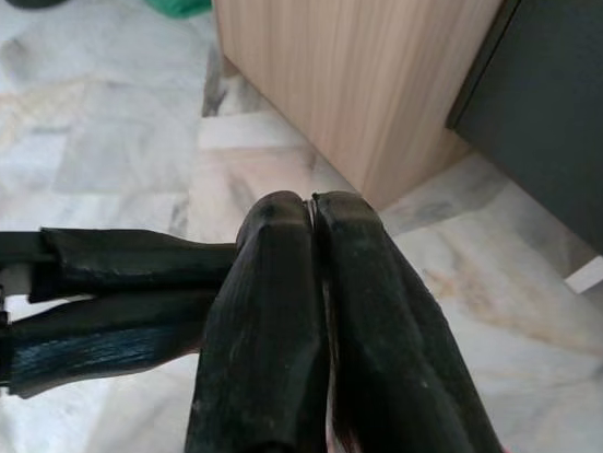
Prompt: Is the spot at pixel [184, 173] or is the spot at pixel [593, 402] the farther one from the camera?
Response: spot at pixel [184, 173]

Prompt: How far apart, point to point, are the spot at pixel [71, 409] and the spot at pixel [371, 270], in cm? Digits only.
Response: 86.4

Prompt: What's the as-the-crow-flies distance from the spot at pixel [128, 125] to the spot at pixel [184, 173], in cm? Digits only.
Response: 21.8

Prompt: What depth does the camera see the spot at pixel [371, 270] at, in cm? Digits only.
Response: 6.5

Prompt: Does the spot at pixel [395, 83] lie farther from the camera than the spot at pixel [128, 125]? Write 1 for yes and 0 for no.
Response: 0

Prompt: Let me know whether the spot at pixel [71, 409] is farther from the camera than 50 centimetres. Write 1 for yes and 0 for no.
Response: 1

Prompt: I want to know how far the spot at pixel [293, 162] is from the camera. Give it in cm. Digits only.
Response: 103.6

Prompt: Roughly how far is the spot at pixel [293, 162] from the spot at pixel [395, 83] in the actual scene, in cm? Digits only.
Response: 44.1

